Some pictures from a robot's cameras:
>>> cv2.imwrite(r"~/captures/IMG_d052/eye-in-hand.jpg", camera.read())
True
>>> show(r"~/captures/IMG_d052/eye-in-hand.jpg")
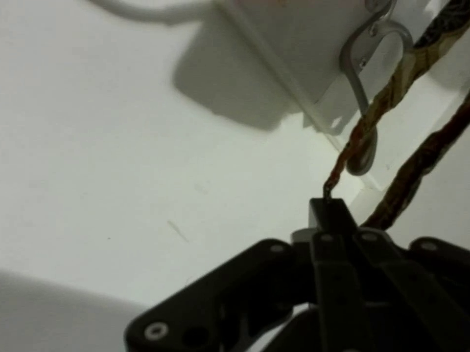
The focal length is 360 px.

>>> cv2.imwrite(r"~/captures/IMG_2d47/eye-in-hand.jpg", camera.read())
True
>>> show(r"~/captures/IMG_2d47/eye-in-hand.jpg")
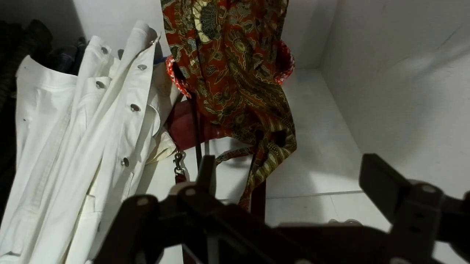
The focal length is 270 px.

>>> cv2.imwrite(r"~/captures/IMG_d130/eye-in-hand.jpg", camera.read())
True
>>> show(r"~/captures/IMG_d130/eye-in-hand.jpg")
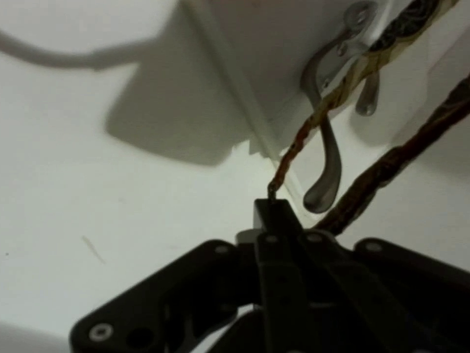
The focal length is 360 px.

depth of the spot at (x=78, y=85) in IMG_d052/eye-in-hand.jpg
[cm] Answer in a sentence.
From where the picture was taken, the spot at (x=78, y=85) in IMG_d052/eye-in-hand.jpg is about 16.4 cm away.
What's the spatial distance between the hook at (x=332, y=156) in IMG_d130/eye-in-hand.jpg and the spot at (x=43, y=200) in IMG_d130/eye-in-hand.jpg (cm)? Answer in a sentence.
Measured point to point, the hook at (x=332, y=156) in IMG_d130/eye-in-hand.jpg and the spot at (x=43, y=200) in IMG_d130/eye-in-hand.jpg are 12.8 cm apart.
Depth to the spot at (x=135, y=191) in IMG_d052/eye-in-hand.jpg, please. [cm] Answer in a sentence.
The camera sees the spot at (x=135, y=191) in IMG_d052/eye-in-hand.jpg at a depth of 19.9 cm.
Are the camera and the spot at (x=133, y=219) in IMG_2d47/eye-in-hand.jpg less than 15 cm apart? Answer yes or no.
yes
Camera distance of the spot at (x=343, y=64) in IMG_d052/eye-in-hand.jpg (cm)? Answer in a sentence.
The picture puts the spot at (x=343, y=64) in IMG_d052/eye-in-hand.jpg at a depth of 20.4 cm.
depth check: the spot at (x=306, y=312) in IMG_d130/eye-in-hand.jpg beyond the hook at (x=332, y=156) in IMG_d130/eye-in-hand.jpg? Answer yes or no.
no
